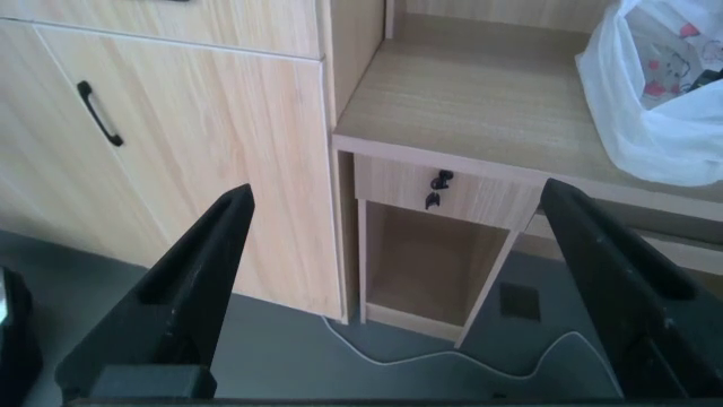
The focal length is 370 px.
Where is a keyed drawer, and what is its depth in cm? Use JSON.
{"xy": [490, 201], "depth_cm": 54.2}
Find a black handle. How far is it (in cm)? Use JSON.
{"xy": [84, 86], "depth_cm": 54.1}
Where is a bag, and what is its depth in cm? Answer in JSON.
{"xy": [656, 41], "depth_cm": 57.8}
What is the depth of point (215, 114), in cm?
53.2
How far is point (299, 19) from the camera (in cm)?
40.2
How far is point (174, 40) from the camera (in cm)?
46.0
